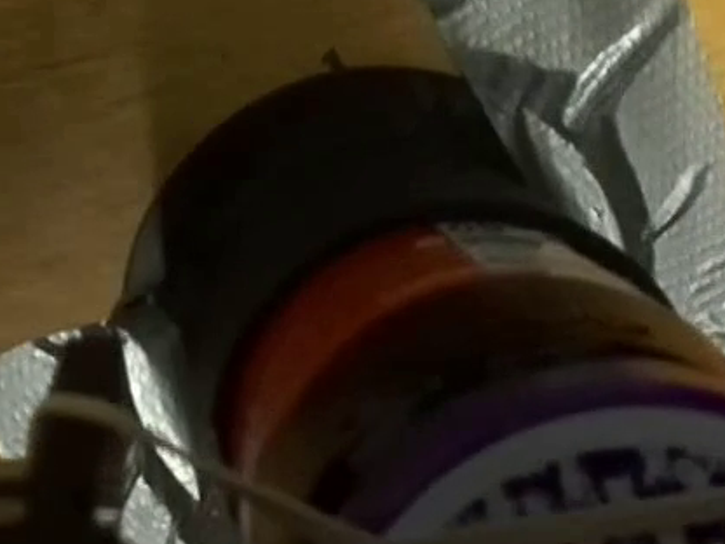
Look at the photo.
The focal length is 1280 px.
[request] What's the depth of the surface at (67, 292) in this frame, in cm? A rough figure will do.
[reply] It's roughly 26 cm from the lens.
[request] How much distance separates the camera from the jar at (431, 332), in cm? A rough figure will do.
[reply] Depth: 17 cm.
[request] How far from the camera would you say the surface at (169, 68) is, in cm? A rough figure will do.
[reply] 25 cm, roughly.
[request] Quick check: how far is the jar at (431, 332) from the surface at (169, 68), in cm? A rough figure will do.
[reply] Roughly 10 cm in a straight line.
